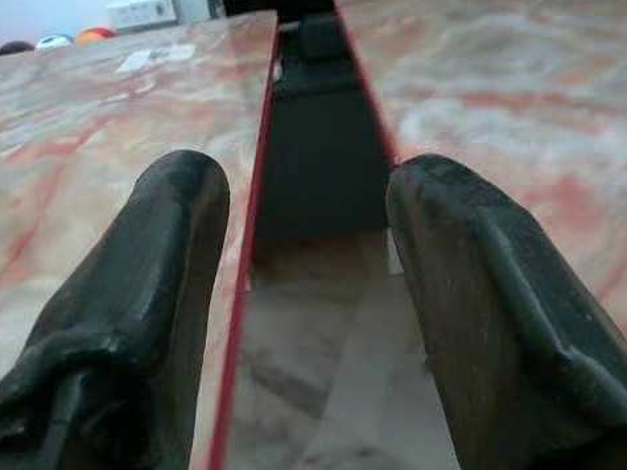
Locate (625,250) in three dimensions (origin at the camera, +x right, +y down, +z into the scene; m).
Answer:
(0.132, 0.007, 0.229)

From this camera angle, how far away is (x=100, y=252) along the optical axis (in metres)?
0.065

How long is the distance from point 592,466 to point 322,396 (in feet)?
2.846

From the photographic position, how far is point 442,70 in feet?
1.483

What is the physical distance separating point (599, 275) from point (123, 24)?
0.952 m

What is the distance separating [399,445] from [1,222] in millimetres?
699

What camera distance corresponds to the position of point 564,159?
299 millimetres

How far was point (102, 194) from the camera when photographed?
352 millimetres

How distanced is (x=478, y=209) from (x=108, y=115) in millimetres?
486

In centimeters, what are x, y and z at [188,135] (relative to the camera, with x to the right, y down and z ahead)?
(-10.0, -7.9, 42.1)

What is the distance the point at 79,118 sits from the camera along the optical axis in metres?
0.499

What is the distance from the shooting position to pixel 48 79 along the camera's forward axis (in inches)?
26.23

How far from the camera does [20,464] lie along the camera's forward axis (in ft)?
0.202

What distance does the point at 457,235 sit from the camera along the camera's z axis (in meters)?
0.073

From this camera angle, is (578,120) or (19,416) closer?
(19,416)

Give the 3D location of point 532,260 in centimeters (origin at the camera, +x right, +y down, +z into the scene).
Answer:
(2.6, 0.3, 6.5)

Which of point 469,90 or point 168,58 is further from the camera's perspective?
point 168,58

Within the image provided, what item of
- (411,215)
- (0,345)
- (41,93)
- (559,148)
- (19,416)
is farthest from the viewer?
(41,93)

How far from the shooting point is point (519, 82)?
40.8 cm

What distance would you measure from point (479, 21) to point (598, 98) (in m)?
0.246

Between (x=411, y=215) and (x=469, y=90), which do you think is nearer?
(x=411, y=215)

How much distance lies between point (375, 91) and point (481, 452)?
39.1 centimetres

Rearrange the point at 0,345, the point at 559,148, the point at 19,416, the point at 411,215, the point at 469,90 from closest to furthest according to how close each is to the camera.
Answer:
the point at 19,416 → the point at 411,215 → the point at 0,345 → the point at 559,148 → the point at 469,90
